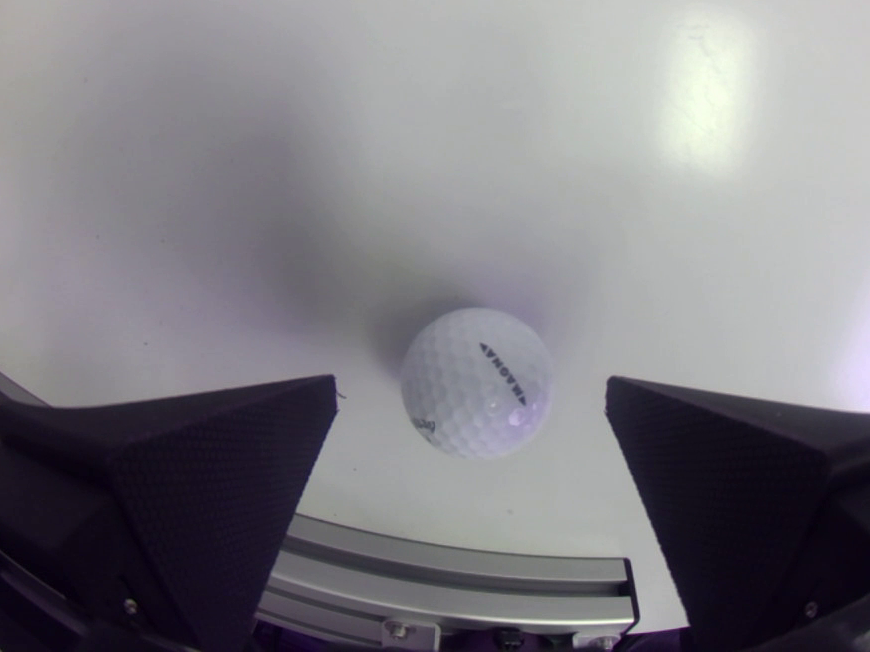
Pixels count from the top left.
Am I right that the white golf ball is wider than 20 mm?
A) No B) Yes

B)

